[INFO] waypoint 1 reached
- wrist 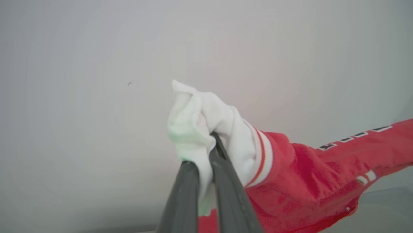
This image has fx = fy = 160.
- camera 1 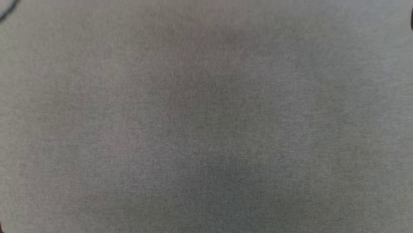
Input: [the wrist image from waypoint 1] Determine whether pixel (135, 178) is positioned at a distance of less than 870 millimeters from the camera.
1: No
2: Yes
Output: 2: Yes
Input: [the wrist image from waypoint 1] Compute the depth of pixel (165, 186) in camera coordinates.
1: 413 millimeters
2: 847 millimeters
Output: 1: 413 millimeters
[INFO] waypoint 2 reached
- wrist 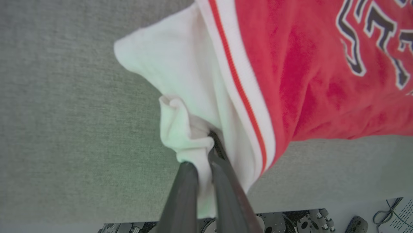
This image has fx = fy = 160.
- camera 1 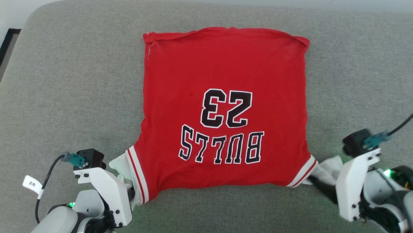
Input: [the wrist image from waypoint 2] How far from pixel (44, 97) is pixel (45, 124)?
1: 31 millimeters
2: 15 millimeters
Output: 2: 15 millimeters
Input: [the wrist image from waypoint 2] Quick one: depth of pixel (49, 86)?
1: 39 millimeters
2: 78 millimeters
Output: 2: 78 millimeters
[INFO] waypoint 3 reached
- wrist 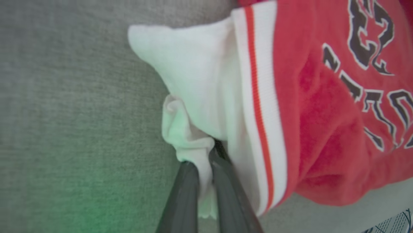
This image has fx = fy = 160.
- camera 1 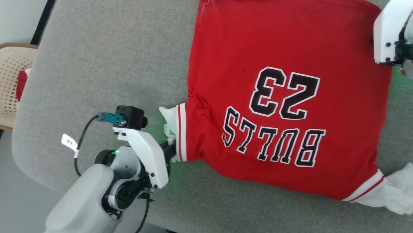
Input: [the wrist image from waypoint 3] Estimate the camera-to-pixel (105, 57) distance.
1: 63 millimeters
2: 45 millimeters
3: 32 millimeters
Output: 1: 63 millimeters
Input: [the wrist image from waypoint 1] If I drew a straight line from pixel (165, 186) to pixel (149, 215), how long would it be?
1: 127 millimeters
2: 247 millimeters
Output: 1: 127 millimeters
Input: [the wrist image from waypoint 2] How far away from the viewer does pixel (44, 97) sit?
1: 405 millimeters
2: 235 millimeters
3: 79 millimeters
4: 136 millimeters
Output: 3: 79 millimeters
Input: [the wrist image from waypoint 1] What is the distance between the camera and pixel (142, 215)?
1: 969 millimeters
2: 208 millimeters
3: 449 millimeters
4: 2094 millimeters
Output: 3: 449 millimeters
